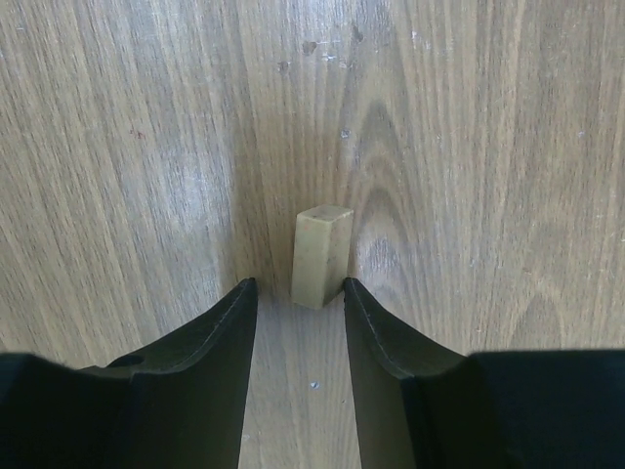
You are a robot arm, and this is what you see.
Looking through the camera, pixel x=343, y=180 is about 142 mm away.
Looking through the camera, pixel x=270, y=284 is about 154 mm away.
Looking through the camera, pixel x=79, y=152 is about 132 mm away.
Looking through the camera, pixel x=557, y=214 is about 153 mm away.
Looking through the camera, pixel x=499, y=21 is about 128 mm away.
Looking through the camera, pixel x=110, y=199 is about 138 mm away.
